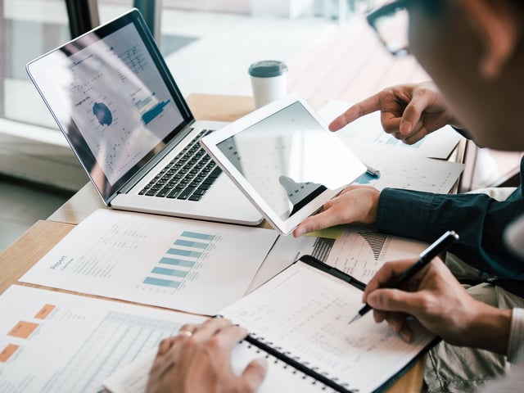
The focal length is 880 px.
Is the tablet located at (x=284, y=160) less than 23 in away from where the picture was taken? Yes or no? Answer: No
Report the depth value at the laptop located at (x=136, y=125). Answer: 123.0 cm
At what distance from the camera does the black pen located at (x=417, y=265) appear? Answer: 92.0 cm
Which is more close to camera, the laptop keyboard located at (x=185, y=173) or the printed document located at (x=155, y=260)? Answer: The printed document
